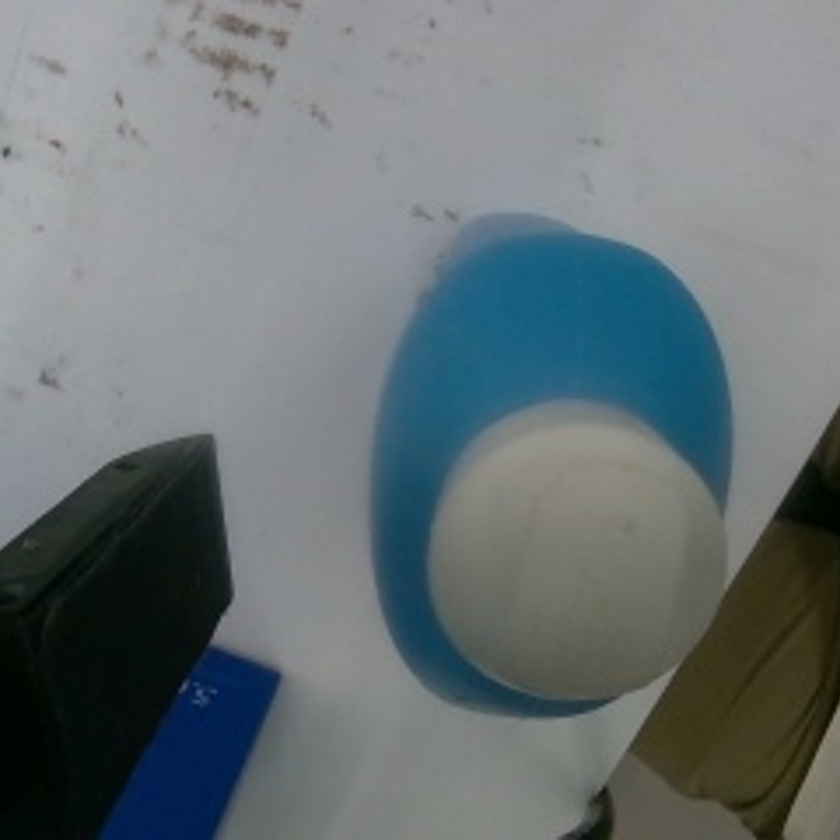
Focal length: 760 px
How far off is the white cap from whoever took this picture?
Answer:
About 7.7 cm.
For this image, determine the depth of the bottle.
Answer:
The camera is 9.6 cm from the bottle.
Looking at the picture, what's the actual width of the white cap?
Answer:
Just about 3.1 cm.
